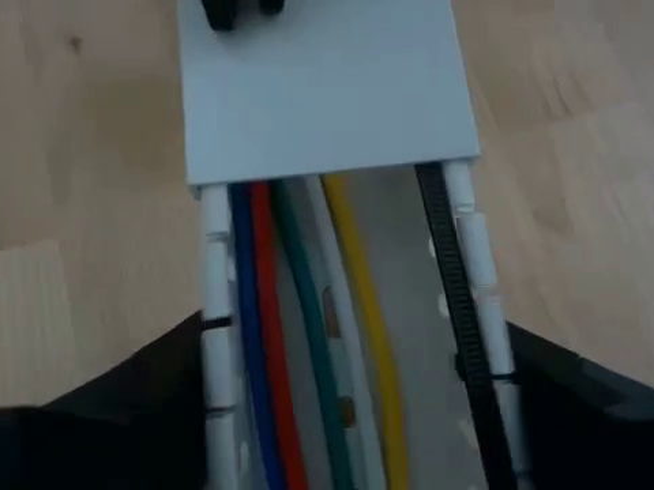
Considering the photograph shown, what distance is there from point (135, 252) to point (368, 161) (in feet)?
0.25

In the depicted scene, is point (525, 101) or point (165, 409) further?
point (525, 101)

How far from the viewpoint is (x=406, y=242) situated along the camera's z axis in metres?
0.12

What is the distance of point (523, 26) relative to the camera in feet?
0.46

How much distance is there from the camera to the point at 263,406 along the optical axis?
0.09 m

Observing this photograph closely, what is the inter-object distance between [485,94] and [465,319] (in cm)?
8.4

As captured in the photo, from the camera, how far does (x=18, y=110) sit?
0.426 ft

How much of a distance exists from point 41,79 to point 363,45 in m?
0.11

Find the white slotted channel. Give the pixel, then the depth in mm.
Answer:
(214, 274), 77 mm

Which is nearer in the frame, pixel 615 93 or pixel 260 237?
pixel 260 237

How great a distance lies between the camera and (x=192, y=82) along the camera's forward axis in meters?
0.08

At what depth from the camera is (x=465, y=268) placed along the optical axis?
7.8 centimetres

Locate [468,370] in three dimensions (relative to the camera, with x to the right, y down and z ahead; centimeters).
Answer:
(2.5, 2.2, 8.0)

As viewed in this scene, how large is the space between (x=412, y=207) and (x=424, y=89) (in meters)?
0.05

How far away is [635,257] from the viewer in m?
0.12

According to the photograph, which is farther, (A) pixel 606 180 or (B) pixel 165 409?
(A) pixel 606 180

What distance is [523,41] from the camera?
0.14 meters

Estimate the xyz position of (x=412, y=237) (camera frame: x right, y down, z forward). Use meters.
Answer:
(0.023, -0.002, 0.123)
